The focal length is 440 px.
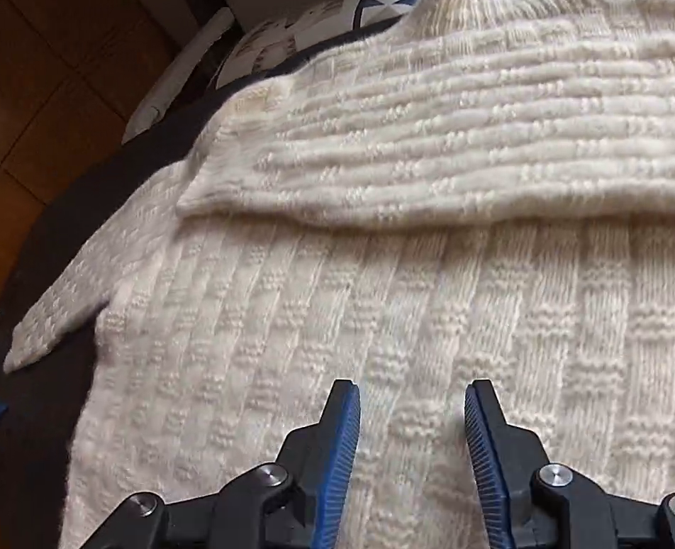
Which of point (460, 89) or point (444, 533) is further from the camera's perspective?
point (460, 89)

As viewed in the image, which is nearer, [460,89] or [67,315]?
[460,89]

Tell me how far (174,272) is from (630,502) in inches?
10.47

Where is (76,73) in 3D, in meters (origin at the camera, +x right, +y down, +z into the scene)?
(-0.834, -0.601, 1.066)

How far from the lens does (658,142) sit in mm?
132

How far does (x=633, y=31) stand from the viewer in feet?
0.568

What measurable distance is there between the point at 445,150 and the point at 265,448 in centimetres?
15.0

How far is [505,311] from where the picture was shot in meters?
0.145

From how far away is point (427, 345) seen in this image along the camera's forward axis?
0.155 metres

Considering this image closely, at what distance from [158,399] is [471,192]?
7.38 inches

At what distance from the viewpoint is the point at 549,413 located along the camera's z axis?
0.119 metres

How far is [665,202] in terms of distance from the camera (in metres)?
0.121

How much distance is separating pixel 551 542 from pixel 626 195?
12.4 centimetres

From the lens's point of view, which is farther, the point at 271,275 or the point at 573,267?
the point at 271,275

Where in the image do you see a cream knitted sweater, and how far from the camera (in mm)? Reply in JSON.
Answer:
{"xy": [562, 318], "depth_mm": 132}

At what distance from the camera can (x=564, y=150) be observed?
0.501 feet

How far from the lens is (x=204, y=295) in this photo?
23.9cm

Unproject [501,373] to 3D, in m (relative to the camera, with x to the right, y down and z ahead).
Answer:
(0.053, 0.033, 0.134)
